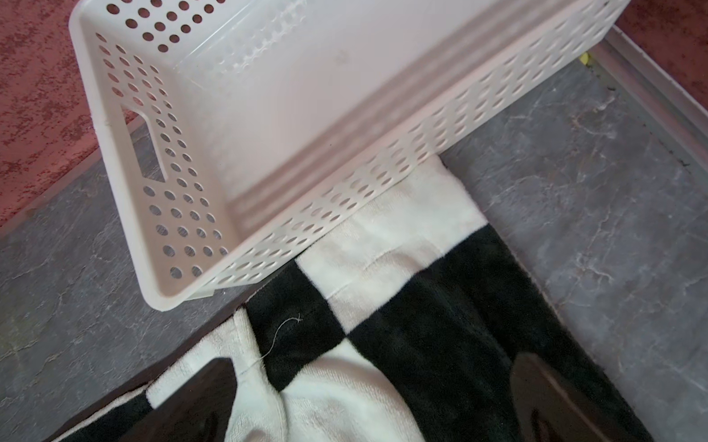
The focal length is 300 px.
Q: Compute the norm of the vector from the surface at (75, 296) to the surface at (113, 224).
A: 0.076m
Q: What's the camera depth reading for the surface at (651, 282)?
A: 0.172m
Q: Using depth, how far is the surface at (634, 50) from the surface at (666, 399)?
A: 0.238m
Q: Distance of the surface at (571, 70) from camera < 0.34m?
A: yes
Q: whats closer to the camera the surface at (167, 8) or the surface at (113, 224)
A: the surface at (167, 8)
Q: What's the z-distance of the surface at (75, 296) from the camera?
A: 0.320m
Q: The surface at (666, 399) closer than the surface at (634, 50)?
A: yes
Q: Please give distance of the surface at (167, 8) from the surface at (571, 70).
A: 0.336m
